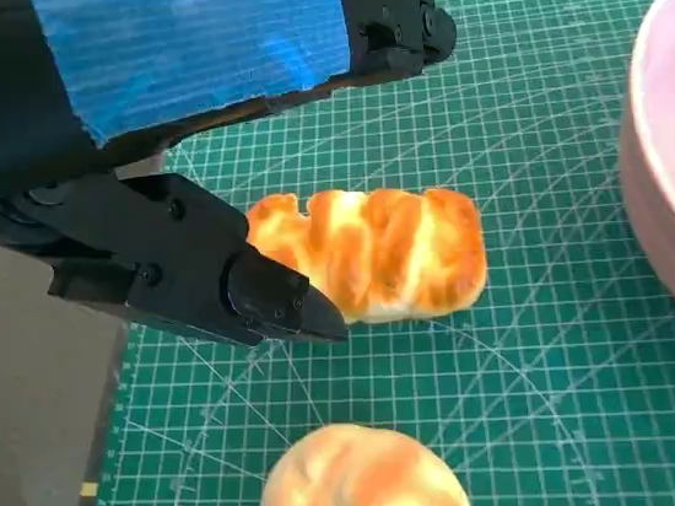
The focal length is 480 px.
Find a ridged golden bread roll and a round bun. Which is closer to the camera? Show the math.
Ridged golden bread roll: pixel (370, 251), depth: about 20.3 cm
Round bun: pixel (361, 469), depth: about 16.8 cm
Compare the depths: 16.8 < 20.3
Answer: round bun
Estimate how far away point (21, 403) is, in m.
0.23
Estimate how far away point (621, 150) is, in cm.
17.6
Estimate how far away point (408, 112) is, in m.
0.29
